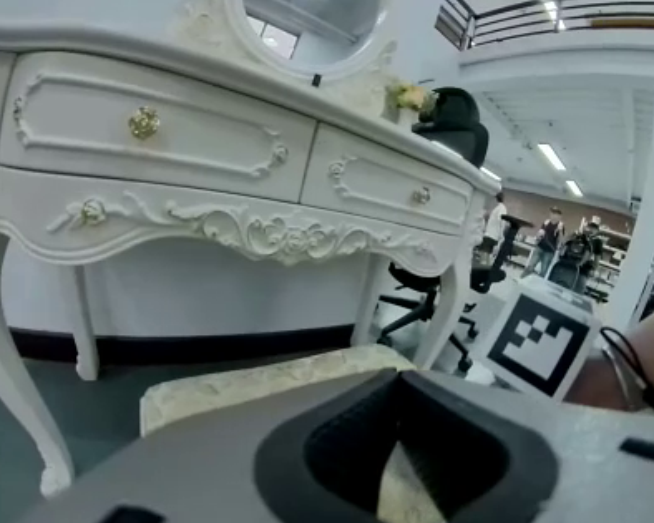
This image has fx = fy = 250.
Operator: What's the depth of pixel x=195, y=93 in this frame?
Options: 24.6 centimeters | 6.5 centimeters | 12.6 centimeters | 3.3 centimeters
Robot: 24.6 centimeters
Operator: Pixel x=440, y=27 is it farther from camera than pixel x=558, y=306?
Options: No | Yes
Robot: Yes
Operator: Depth of pixel x=618, y=377 from the viewer?
Options: 4.2 centimeters | 9.1 centimeters | 19.7 centimeters | 42.4 centimeters
Robot: 9.1 centimeters
Operator: How far does pixel x=361, y=405 lie from the point of view of this shot?
Options: 8.2 centimeters | 4.3 centimeters | 2.3 centimeters
Robot: 8.2 centimeters
Operator: Need depth of pixel x=523, y=95 from the camera.
Options: 108.9 centimeters | 221.0 centimeters
Robot: 221.0 centimeters
Operator: How far off is pixel x=550, y=201 from whoever took this picture?
Options: 641.1 centimeters | 432.3 centimeters
Robot: 432.3 centimeters
